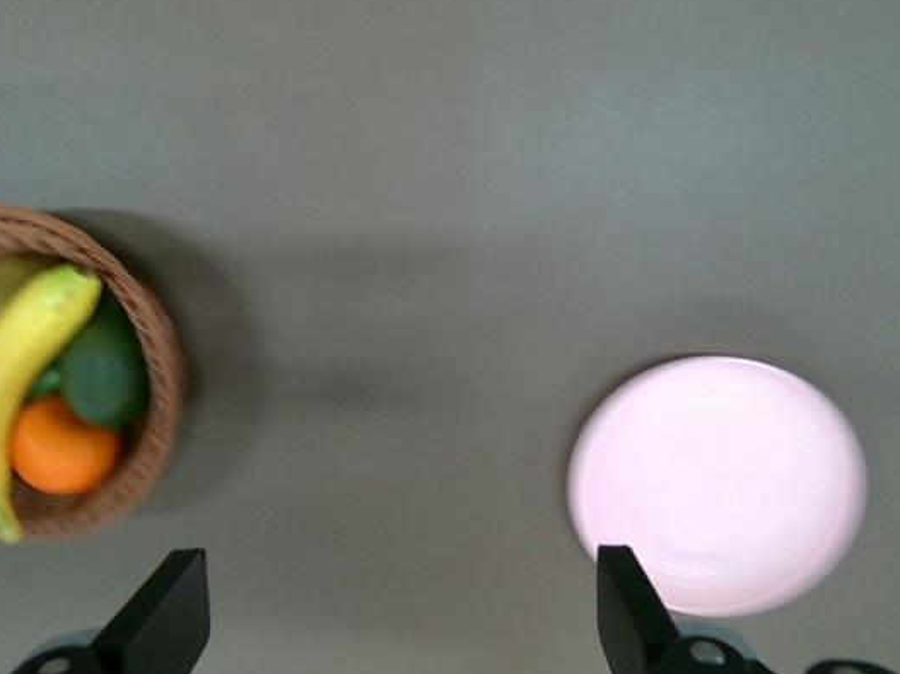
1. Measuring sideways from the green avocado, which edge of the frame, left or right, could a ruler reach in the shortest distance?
left
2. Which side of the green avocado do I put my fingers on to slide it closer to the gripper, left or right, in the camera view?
left
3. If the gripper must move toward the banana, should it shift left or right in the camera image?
left
